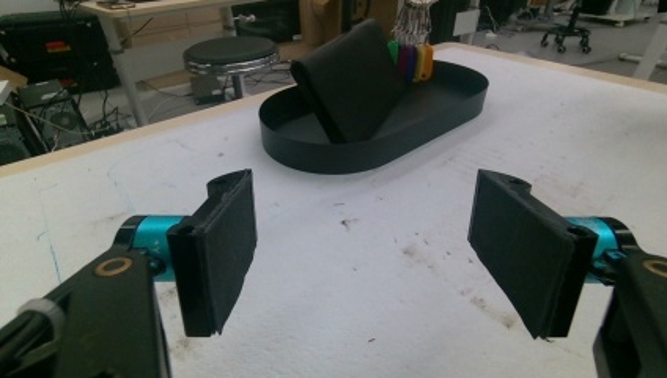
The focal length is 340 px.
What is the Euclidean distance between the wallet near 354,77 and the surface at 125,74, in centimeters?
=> Approximately 154.5 cm.
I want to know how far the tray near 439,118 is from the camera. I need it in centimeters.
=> Approximately 34.1 cm.
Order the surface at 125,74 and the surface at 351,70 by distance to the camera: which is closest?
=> The surface at 351,70.
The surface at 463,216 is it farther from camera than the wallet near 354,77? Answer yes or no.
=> No.
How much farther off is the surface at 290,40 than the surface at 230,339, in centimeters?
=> Approximately 258.1 cm.
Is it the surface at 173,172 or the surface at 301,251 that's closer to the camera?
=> The surface at 301,251.
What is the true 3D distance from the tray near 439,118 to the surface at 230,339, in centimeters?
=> Approximately 27.2 cm.
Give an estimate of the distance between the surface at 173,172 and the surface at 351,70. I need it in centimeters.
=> Approximately 19.7 cm.
